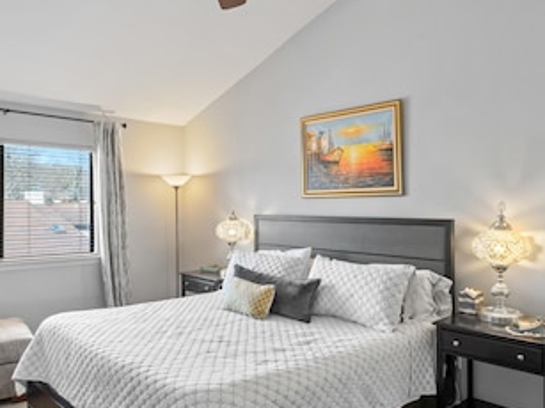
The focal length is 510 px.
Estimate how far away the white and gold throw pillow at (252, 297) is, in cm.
335.0
